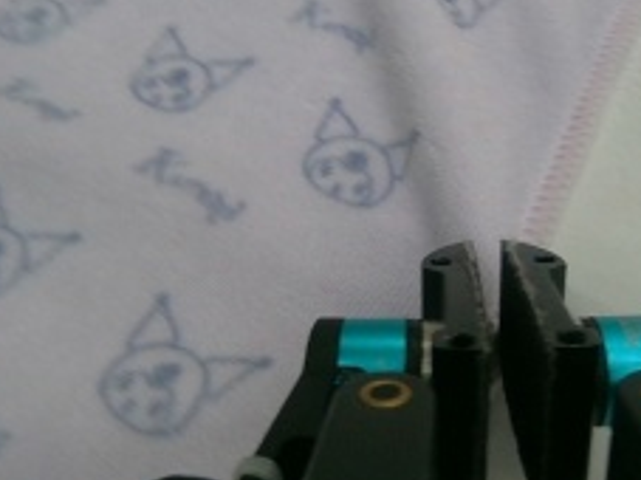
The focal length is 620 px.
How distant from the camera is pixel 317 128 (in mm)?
147

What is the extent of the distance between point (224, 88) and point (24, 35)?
0.068 meters

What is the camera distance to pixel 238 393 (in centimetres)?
10.3

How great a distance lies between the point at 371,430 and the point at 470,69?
107mm

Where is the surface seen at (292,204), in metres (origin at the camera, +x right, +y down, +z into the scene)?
(-0.005, -0.008, 0.137)

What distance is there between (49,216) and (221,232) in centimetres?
4.2

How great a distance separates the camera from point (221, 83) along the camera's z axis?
0.531 ft

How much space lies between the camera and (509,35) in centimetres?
14.8

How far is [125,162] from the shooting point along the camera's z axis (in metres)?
0.155

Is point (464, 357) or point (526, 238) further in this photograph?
point (526, 238)

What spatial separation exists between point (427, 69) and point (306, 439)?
104 mm

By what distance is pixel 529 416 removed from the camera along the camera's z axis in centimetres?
7.8

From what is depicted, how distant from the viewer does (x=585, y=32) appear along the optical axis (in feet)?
0.470

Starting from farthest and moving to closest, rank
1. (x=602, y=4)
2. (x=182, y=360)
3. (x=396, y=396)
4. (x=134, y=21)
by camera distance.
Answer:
(x=134, y=21) > (x=602, y=4) > (x=182, y=360) > (x=396, y=396)

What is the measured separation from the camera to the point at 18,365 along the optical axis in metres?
0.133

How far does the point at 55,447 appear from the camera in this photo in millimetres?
122

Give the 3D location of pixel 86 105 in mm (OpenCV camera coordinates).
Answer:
(-58, -34, 169)

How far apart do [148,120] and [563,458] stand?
127mm

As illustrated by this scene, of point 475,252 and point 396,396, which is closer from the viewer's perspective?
point 396,396

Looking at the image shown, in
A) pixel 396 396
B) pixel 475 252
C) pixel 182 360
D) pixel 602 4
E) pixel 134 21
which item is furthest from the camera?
pixel 134 21

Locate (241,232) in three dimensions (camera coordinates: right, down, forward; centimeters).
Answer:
(-1.6, -0.1, 13.7)

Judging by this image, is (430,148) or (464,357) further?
(430,148)

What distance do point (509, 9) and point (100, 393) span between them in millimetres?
129
